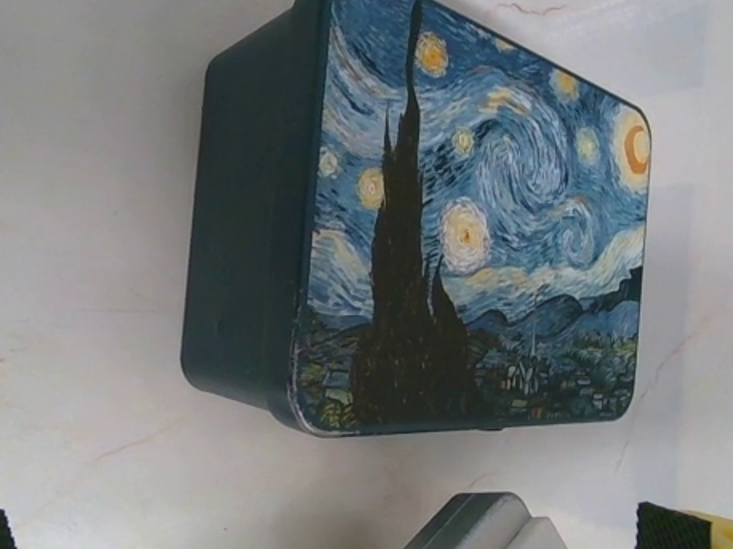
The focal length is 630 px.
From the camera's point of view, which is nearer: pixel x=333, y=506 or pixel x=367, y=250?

Pixel x=367, y=250 is nearer the lens.

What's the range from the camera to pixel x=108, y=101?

Maybe 20.1 centimeters.

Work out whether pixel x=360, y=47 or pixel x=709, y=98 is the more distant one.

My answer is pixel x=709, y=98.

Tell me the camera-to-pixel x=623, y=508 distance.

Pixel x=623, y=508 sits about 41.4 centimeters away.

